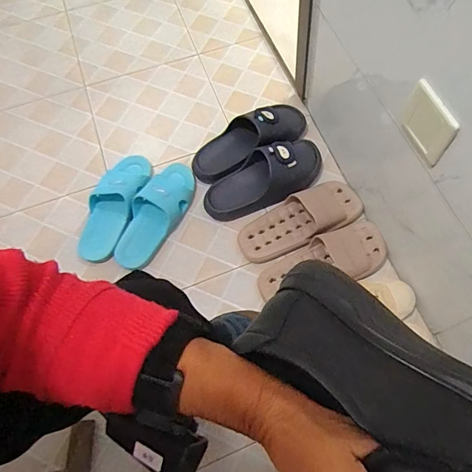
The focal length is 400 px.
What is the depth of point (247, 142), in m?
0.852
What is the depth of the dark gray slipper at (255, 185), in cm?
85.0
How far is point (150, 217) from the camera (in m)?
0.822
